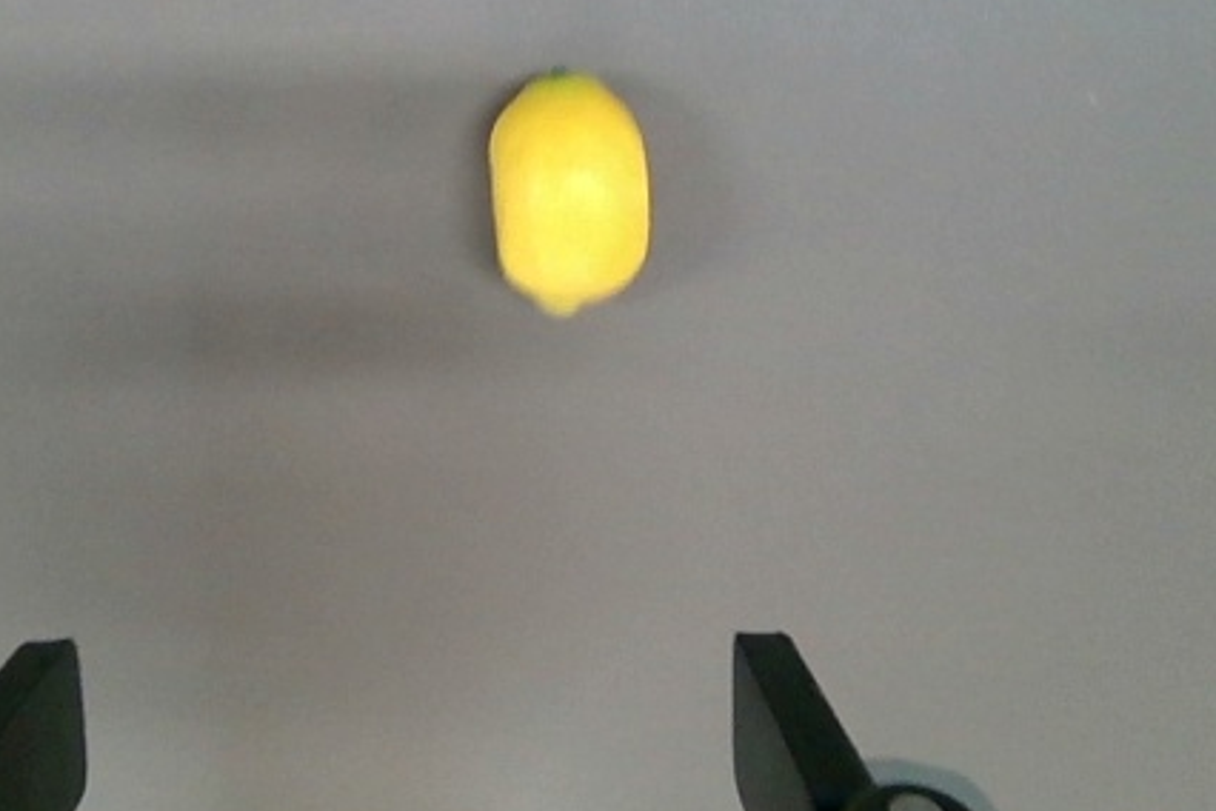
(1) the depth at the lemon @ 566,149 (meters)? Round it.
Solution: approximately 0.39 m
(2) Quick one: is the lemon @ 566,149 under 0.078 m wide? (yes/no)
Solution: yes
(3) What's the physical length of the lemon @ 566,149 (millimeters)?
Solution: approximately 87 mm
